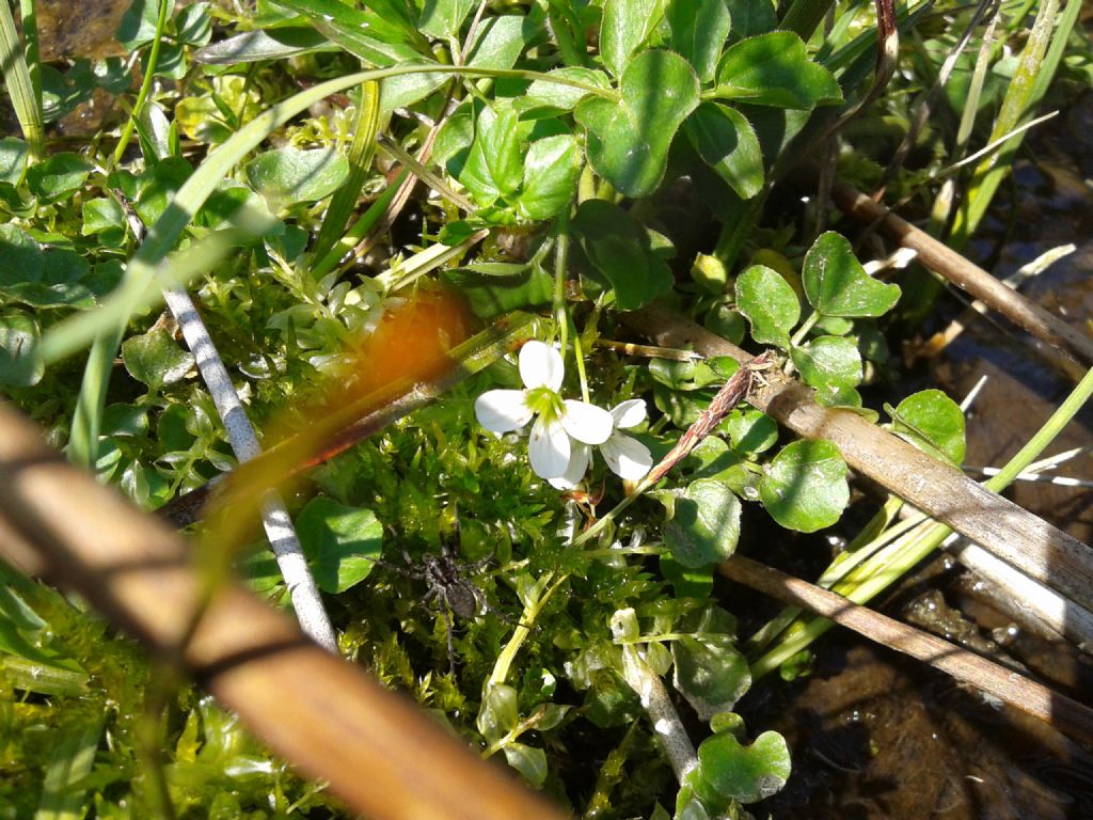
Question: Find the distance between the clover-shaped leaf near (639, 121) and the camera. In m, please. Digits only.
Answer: 0.131

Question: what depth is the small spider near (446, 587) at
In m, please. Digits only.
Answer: 0.137

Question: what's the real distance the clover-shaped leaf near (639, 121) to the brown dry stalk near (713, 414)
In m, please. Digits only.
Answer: 0.030

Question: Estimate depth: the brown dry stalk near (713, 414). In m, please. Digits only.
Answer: 0.136

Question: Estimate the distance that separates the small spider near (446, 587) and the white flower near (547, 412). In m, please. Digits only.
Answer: 0.021

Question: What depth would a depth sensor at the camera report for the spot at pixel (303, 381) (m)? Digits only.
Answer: 0.147

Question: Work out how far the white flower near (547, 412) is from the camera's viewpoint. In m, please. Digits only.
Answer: 0.135

